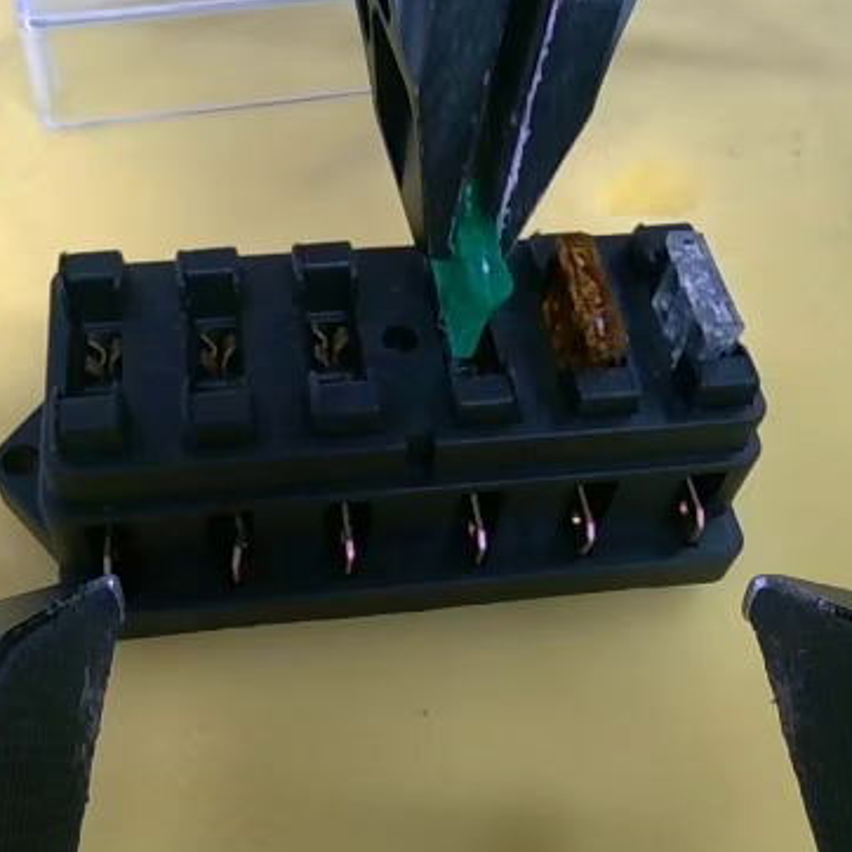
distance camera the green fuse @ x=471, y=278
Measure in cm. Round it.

12 centimeters

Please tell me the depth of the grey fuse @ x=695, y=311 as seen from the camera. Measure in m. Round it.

0.13 meters

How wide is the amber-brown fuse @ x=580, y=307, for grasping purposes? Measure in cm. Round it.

1 centimeter

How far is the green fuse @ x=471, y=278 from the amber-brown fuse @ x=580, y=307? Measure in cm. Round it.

2 centimeters

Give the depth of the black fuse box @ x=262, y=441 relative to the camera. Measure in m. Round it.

0.12 meters

